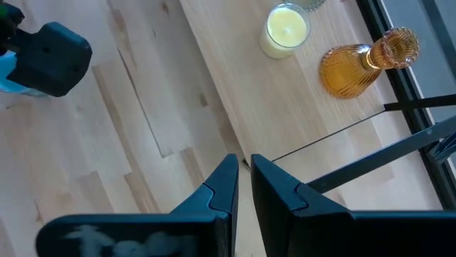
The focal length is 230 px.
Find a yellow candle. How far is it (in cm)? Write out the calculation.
Location: (287, 26)
Edge pixels: (265, 22), (303, 41)
Span in pixels = √((303 - 265)² + (41 - 22)²) = 42 px
Real span ≈ 4.7 cm
Depth = focal length × real span / span in pixels = 230 × 4.7 / 42 = 25.7 cm
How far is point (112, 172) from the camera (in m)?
0.316
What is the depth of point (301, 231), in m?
0.054
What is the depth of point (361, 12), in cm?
35.1
